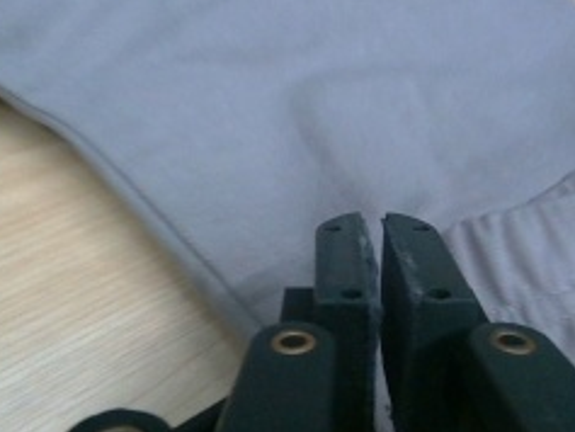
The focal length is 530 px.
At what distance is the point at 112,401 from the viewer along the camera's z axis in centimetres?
13.3

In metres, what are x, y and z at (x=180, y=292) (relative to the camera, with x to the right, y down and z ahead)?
(-0.030, 0.022, 0.149)

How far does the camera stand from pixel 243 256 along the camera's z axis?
14.9 cm

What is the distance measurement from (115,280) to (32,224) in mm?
32

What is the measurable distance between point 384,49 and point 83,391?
15.8 centimetres

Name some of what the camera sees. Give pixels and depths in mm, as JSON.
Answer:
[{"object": "shorts", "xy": [294, 98], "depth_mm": 186}]

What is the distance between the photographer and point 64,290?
5.86 inches

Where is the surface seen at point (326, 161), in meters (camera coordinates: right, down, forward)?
(0.013, -0.018, 0.174)

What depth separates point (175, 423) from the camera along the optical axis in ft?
0.43

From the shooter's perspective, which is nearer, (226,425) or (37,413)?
(226,425)

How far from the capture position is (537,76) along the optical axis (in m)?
0.21

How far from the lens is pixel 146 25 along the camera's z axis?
0.20 m

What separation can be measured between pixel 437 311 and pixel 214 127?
0.391 ft

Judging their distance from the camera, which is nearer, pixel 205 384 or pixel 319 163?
pixel 205 384

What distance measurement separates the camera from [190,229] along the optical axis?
154 mm

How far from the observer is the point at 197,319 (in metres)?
0.14

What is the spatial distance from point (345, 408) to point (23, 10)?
18.4 cm

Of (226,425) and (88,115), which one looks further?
(88,115)
